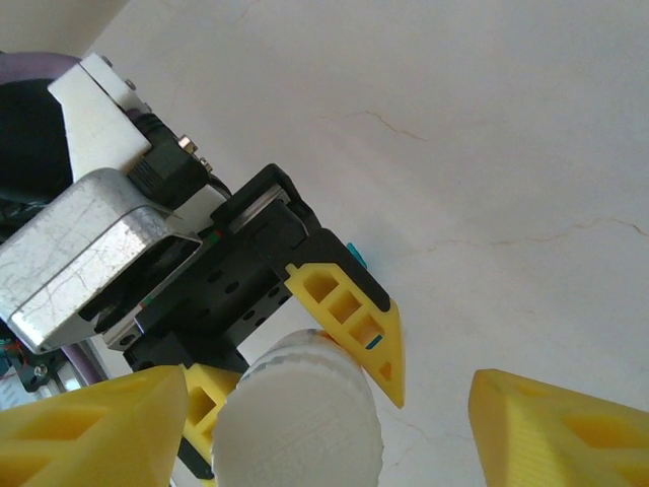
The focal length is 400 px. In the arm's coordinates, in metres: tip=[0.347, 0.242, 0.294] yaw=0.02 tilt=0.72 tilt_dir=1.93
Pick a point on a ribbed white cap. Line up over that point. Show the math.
Ribbed white cap: at (298, 422)
Going straight down, the gripper lands at: (329, 385)
Offset right in the image: about -0.007 m
Offset up in the image: about -0.009 m
Image right, in the arm's axes = (cos(yaw), sin(yaw)) = (cos(0.02), sin(0.02)) = (1.000, 0.020)
Image up, in the arm's axes = (-sin(yaw), cos(yaw)) = (-0.020, 1.000)
Move = offset right * image right + offset up * image up = -0.007 * (1.000, 0.020) + (-0.009) * (-0.020, 1.000) = (-0.007, -0.009) m
Target = tip + move = (0.347, 0.242) + (-0.007, -0.009) = (0.340, 0.233) m
Length of the move = sqrt((-0.007)^2 + (-0.009)^2) = 0.011 m
Already lined up (within 0.02 m)? 0.011 < 0.02, so yes
